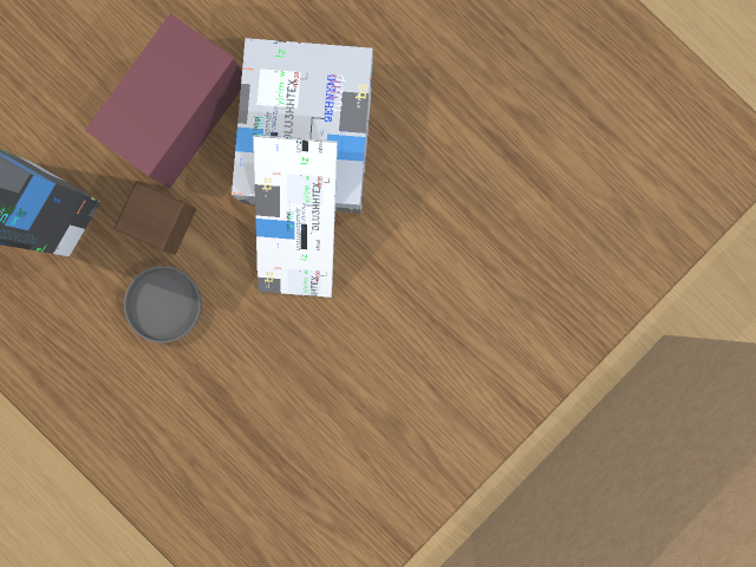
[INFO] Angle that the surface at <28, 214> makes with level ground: 90°
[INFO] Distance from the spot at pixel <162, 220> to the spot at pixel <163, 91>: 82 mm
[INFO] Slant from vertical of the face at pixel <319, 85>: 90°
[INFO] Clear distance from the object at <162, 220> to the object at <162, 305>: 9 mm
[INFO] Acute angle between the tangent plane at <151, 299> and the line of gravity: 90°
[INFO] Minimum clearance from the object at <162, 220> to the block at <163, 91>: 5 mm
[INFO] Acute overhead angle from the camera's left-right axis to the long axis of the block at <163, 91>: 55°
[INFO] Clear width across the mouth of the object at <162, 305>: 50 mm
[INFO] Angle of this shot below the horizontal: 88°
